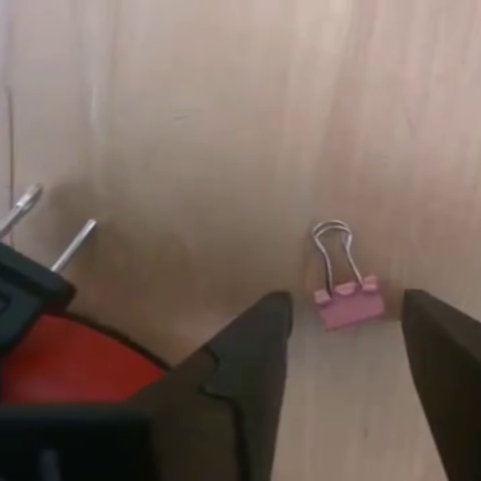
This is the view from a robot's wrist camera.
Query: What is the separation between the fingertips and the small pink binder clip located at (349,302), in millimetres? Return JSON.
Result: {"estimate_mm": 4}
